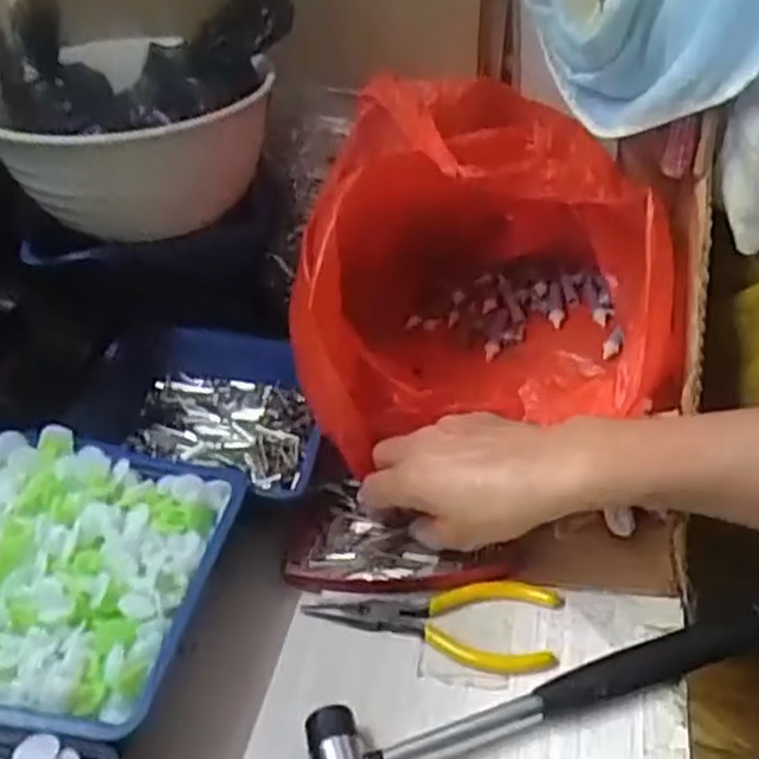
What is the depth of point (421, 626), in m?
0.425
